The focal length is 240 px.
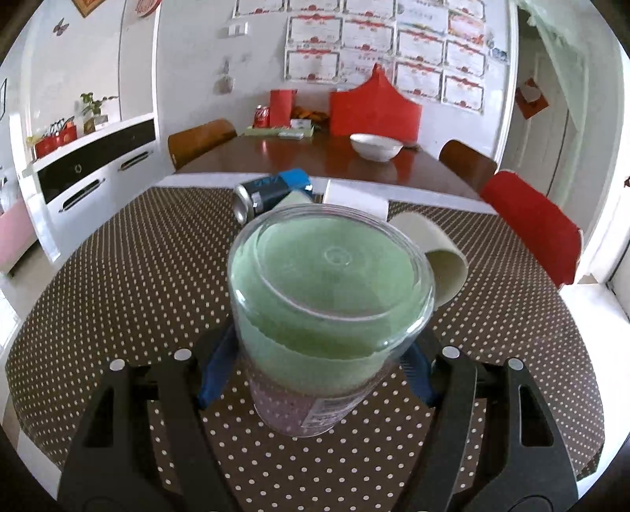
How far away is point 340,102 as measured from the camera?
93.9 centimetres

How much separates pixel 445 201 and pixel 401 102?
2.230 feet

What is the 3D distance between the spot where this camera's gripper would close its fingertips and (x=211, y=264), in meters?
0.201

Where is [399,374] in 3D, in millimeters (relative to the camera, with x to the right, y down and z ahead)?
(73, 115, 181)

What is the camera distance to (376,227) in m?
0.096

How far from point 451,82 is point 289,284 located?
4.794ft

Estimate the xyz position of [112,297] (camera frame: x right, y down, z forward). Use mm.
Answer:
(-252, 67, 215)

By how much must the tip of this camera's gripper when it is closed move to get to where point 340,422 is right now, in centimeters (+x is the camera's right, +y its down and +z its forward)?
(1.6, 9.9, 1.8)

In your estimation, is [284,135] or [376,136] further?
[284,135]

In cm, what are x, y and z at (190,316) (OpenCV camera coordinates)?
(-12.9, 7.4, 21.7)

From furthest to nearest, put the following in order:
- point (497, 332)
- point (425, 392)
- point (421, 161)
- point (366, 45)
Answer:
point (366, 45)
point (421, 161)
point (497, 332)
point (425, 392)

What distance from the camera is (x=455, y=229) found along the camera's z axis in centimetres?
39.2

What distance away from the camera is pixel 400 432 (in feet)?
0.449

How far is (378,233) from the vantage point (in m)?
0.093

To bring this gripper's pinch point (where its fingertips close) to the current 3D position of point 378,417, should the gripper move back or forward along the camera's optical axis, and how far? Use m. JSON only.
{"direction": "forward", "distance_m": 0.020}

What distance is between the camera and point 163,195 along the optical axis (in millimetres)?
439

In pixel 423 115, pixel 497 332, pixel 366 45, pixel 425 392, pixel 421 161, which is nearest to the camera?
pixel 425 392

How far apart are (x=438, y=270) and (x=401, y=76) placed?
3.943 ft

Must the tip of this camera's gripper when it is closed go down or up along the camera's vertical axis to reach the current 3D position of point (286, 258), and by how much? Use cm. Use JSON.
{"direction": "up", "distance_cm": 3.1}

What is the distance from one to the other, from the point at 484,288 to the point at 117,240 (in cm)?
56.4

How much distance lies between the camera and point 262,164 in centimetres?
61.9

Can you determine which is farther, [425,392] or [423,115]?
[423,115]

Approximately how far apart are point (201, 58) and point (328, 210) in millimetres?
1504

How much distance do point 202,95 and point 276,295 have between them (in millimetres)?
1495

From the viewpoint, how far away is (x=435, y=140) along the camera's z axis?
1165mm

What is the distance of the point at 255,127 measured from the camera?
1.029 metres

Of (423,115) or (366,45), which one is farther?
(423,115)
